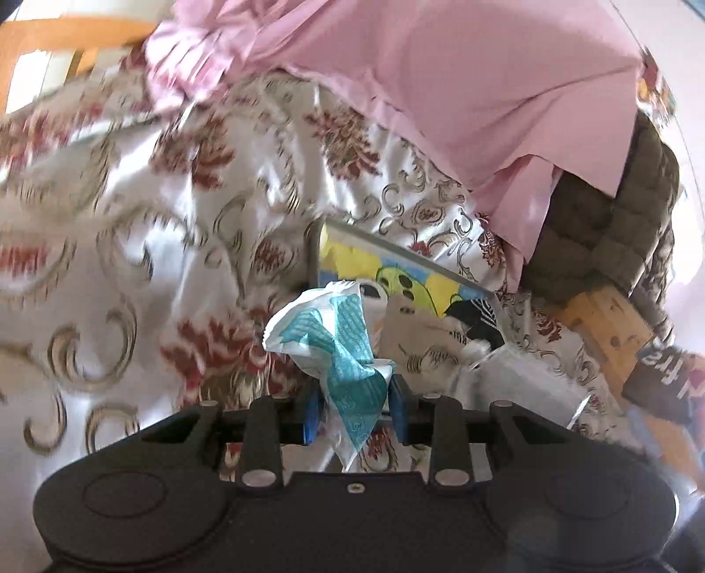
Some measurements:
Looking at this photo, what's the depth of point (363, 27) (centimetres)? No need to be exact.

Measured from the camera, point (363, 27) is 62 cm away.

Work out how far point (399, 186) is from point (121, 182). In centimetres, please. No need to be exact.

The vector from point (399, 186) to point (121, 182) has a length of 45 cm.

What's the distance to point (121, 182) from the camera position (centimetres)? No need to be exact.

From the lens, point (121, 182) is about 21 cm away.

camera to point (591, 346) distance pls
In centimetres, please. No need to be exact.

Point (591, 346) is at a depth of 62 cm.

